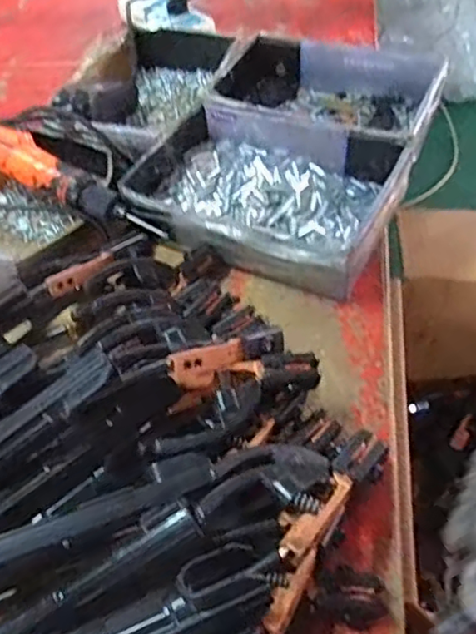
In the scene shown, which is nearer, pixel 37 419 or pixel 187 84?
pixel 37 419

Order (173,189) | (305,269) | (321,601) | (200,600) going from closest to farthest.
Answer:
(200,600) → (321,601) → (305,269) → (173,189)

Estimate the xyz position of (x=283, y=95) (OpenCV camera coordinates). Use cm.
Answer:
(5.7, -28.9, 77.8)

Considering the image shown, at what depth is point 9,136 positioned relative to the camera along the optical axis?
612 mm

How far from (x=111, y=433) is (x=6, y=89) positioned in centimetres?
65.9

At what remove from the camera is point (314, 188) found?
0.648 m

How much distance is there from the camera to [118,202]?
59.1cm

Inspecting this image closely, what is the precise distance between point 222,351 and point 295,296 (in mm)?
155

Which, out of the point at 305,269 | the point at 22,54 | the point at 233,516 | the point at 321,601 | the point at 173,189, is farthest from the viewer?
the point at 22,54

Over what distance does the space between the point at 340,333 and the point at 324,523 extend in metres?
0.206

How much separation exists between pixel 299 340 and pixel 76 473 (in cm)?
22.5

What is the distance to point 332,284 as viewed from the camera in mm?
543

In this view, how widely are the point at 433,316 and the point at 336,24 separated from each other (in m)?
0.514

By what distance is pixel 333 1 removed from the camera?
0.982 metres

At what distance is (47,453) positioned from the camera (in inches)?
15.64

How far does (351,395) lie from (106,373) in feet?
0.684

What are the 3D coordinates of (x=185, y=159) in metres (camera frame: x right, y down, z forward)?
(-0.061, -0.179, 0.673)

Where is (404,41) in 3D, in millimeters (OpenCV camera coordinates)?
(588, -988, 2164)

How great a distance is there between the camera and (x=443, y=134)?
198.2 centimetres

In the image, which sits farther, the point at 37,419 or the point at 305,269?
the point at 305,269

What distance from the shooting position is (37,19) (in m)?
1.029

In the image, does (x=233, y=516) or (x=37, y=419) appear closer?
(x=37, y=419)

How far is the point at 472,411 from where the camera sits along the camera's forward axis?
766mm
